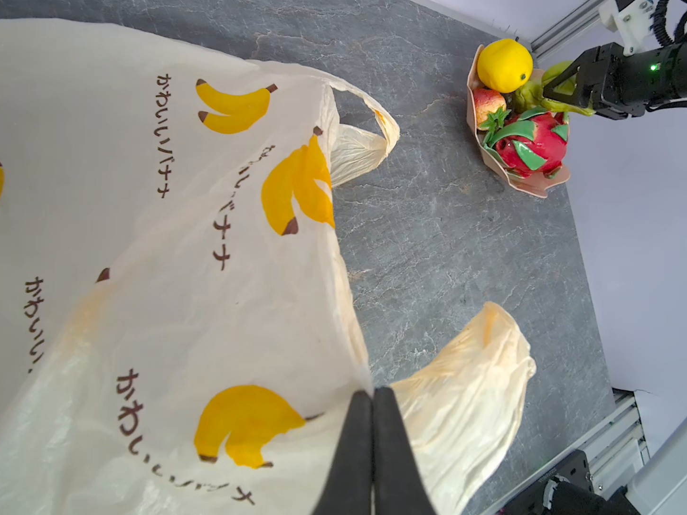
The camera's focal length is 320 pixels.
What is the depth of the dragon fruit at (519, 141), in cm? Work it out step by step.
Physical size: about 12.7 cm
Edge pixels: (484, 141), (567, 142)
Apparent size = sqrt((567 - 484)^2 + (142 - 141)^2) = 83 px
Distance from the camera = focal length * physical size / apparent size = 320 * 12.7 / 83 = 49.0 cm
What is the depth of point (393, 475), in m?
0.07
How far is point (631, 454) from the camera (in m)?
0.60
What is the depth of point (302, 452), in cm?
10.2
